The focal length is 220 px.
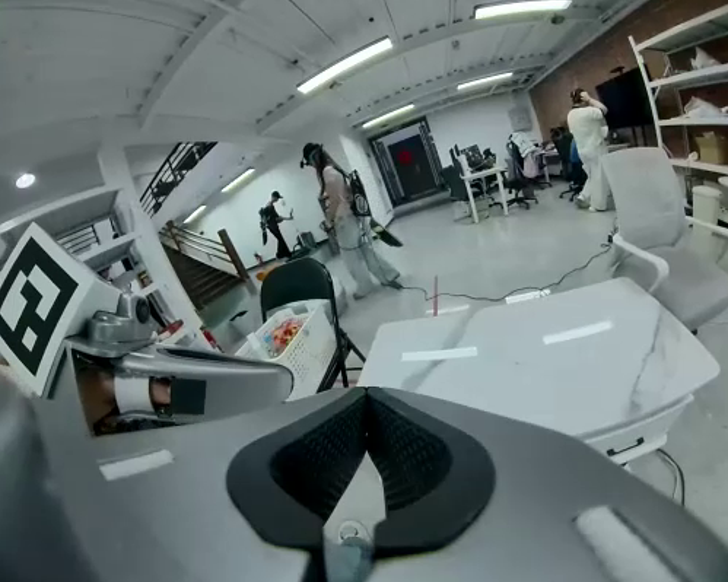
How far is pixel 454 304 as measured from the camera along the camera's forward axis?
63.50 inches

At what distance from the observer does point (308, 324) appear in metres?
0.785

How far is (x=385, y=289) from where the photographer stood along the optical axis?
2.287m

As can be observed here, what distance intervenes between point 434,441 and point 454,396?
1.761 ft

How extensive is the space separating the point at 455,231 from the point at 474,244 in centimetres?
75.6

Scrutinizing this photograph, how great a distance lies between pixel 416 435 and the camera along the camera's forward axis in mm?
77

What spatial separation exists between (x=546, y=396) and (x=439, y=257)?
223.7 centimetres

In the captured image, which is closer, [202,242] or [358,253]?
[358,253]

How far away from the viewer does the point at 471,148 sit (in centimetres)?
264.9

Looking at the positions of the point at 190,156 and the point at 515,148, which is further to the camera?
the point at 190,156

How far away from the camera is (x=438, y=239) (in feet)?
10.092

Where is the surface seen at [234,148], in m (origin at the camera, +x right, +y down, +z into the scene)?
(-2.692, -2.904, 3.644)

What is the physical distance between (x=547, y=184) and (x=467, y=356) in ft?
17.948

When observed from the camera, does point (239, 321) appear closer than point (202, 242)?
Yes

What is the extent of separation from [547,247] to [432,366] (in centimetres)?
200.5

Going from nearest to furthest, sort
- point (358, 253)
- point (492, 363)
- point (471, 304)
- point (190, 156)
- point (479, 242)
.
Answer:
1. point (492, 363)
2. point (471, 304)
3. point (358, 253)
4. point (479, 242)
5. point (190, 156)

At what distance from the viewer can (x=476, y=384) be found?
51.9 centimetres

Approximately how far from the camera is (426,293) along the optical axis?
189.5 cm

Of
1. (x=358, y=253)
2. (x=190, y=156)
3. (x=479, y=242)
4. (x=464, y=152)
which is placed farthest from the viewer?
(x=190, y=156)

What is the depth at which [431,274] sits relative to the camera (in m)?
2.188

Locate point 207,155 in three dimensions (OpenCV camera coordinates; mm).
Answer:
(-3146, -2671, 3426)

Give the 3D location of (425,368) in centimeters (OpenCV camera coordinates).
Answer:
(18.5, 23.6, 64.0)

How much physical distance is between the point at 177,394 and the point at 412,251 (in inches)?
122.00
